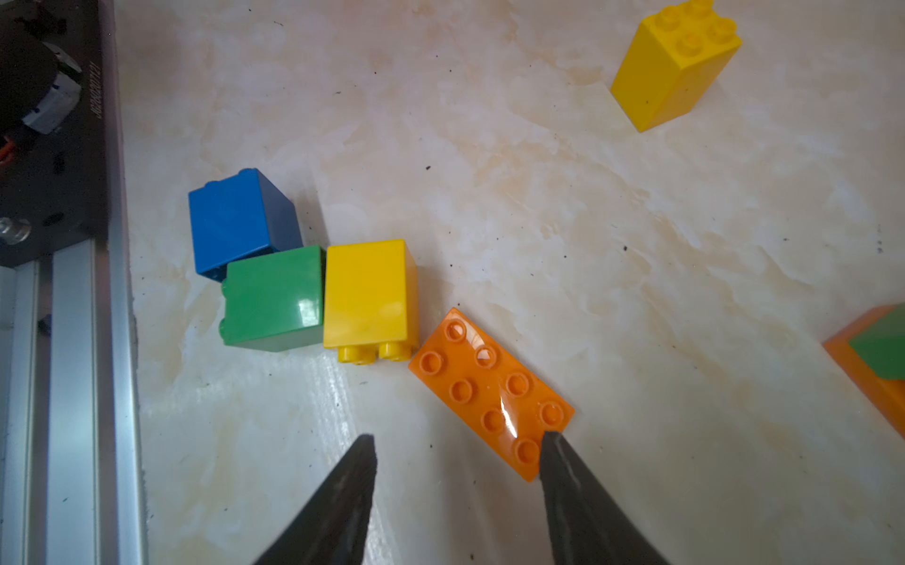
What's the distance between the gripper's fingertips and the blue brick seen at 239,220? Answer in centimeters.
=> approx. 12.4 cm
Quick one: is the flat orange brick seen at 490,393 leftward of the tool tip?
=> no
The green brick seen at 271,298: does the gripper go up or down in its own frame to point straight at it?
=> up
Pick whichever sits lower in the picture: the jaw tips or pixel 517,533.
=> pixel 517,533
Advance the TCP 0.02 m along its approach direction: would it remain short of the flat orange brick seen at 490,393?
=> yes
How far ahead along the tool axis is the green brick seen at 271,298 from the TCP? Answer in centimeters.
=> approx. 4.4 cm
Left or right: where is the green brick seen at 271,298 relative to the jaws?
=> left
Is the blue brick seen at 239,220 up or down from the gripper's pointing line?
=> up
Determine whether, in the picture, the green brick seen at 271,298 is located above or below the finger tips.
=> above
